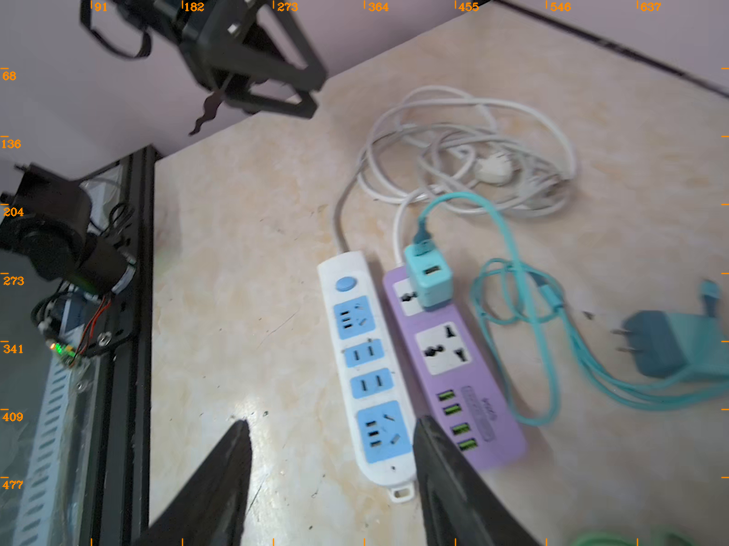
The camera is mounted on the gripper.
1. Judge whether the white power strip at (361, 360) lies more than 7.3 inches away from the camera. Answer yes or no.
Yes.
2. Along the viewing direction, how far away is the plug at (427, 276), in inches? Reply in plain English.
9.5 inches or so.
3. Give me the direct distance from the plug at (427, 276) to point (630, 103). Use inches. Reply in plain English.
It's about 14.6 inches.
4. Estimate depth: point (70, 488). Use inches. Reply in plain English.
It's 10.5 inches away.
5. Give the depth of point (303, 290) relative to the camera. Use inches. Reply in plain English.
Roughly 13.4 inches from the viewpoint.
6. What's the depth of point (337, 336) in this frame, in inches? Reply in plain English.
Roughly 10.9 inches.
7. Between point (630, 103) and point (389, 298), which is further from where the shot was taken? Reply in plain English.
Point (630, 103) is further away.
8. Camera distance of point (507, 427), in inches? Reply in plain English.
Its depth is about 8.9 inches.
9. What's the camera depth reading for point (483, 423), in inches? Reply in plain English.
Maybe 9.0 inches.
